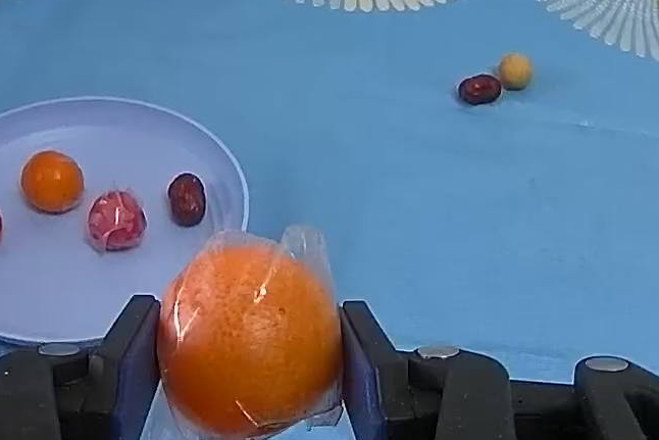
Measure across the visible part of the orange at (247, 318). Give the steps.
Real size ~ 3.3 cm
Edge pixels: (243, 242), (254, 434)
Apparent size = sqrt((254 - 243)**2 + (434 - 242)**2) = 192 px
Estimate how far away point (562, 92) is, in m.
0.56
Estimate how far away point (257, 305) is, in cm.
12.2
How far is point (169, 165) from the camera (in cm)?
48.0
